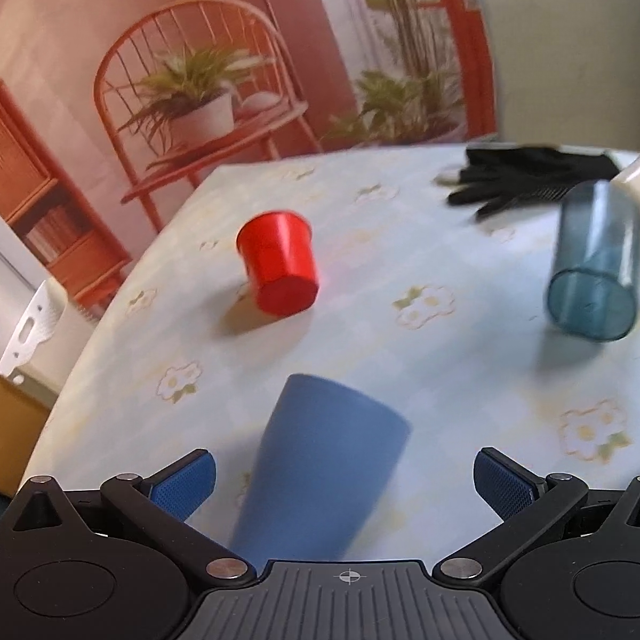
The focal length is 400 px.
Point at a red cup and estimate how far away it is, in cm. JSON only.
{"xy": [281, 269], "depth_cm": 28.2}
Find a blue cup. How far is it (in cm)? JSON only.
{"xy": [324, 466], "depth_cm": 16.7}
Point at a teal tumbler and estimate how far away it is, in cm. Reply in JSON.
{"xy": [596, 263], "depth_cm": 19.2}
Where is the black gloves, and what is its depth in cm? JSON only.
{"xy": [529, 178], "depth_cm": 32.6}
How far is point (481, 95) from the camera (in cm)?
83.0
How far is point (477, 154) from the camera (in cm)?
36.2
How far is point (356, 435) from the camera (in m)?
0.172
